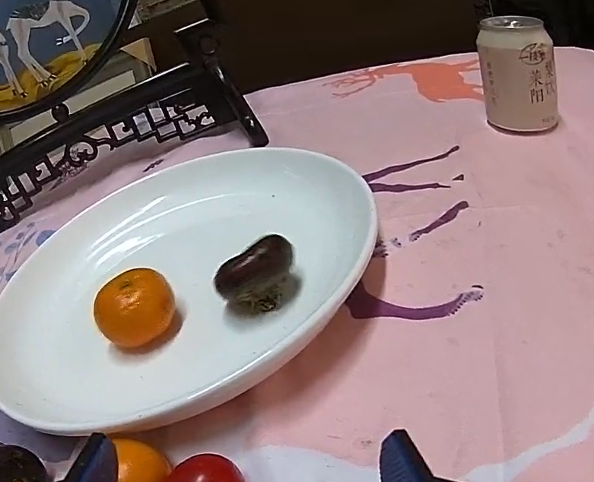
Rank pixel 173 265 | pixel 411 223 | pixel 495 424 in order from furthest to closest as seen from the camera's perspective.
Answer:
1. pixel 173 265
2. pixel 411 223
3. pixel 495 424

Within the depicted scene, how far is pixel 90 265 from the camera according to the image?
13.27 inches

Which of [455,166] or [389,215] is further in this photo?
[455,166]

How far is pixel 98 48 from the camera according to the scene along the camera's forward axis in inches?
17.61

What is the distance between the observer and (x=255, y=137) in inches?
18.22

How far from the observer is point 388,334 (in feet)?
0.71

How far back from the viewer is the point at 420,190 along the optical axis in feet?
1.01

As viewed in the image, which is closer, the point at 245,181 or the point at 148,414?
the point at 148,414

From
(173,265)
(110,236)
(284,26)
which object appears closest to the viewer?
(173,265)

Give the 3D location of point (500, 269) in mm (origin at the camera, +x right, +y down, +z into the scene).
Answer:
(106, 12, 228)

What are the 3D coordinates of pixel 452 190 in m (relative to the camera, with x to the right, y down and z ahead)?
(0.103, -0.036, 0.299)

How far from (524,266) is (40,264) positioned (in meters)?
0.33

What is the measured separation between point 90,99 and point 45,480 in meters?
1.26

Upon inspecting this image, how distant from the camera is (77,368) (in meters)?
0.24

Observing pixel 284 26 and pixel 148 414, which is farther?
pixel 284 26

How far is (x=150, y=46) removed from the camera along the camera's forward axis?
1.16 meters

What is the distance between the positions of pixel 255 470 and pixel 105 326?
4.48 inches

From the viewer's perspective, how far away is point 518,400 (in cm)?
16.5

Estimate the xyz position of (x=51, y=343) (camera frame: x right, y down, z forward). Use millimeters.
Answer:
(-160, 63, 270)

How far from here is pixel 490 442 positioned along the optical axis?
0.506 feet

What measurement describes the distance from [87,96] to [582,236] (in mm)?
1319

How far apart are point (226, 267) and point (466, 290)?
0.12 meters

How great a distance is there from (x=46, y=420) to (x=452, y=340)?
0.19 metres
